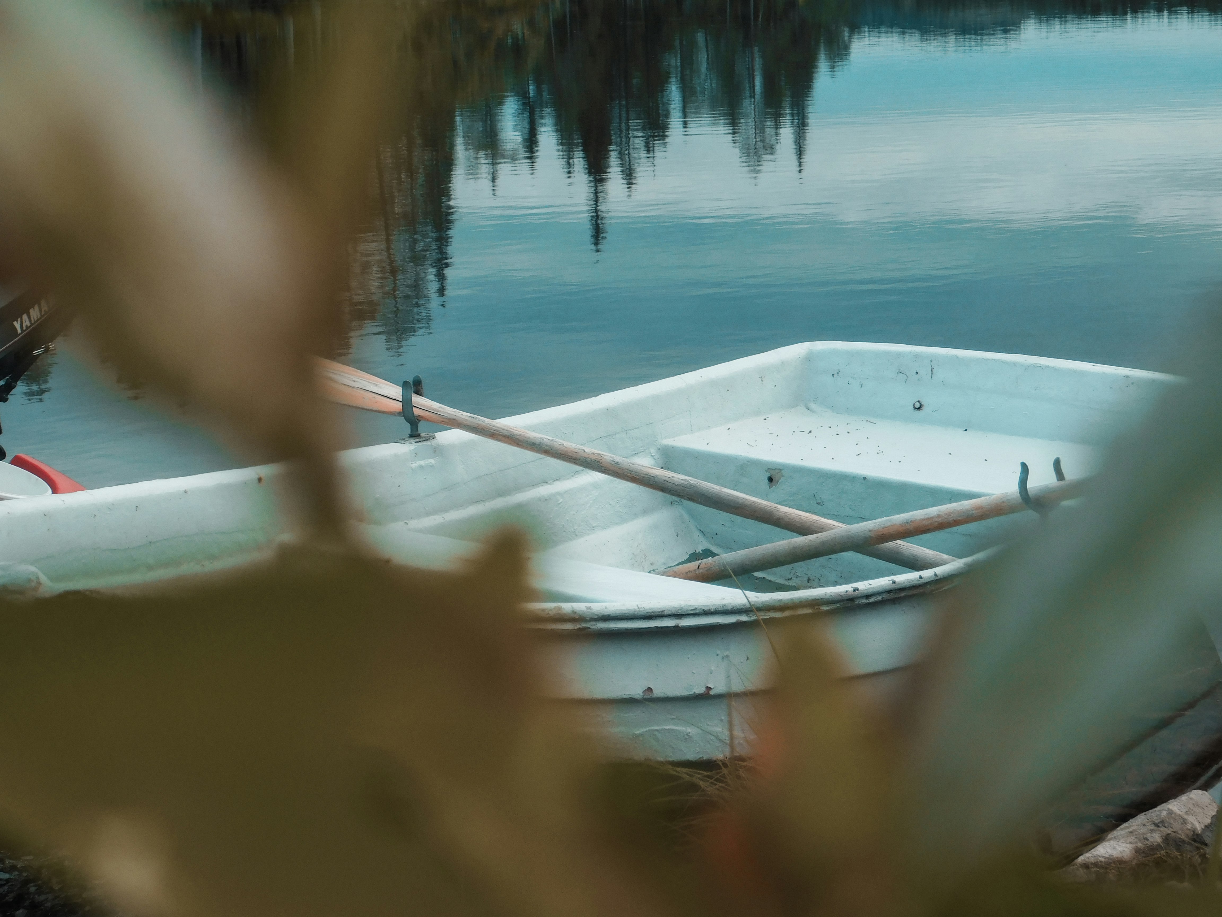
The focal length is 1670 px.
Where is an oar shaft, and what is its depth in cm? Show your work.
Location: (612, 463)
Edges: (324, 375), (950, 561)
Apparent size = √((950 - 324)² + (561 - 375)²) = 653 px
Actual size ≈ 145.0 cm
Distance = focal length × actual size / apparent size = 1670 × 145.0 / 653 = 370.8 cm
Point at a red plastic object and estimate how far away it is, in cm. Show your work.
Location: (47, 475)
Edges: (13, 456), (83, 489)
Apparent size = √((83 - 13)² + (489 - 456)²) = 77 px
Actual size ≈ 19.0 cm
Distance = focal length × actual size / apparent size = 1670 × 19.0 / 77 = 412.1 cm
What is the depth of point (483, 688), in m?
1.44
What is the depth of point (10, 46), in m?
1.43
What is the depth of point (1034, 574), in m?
1.42
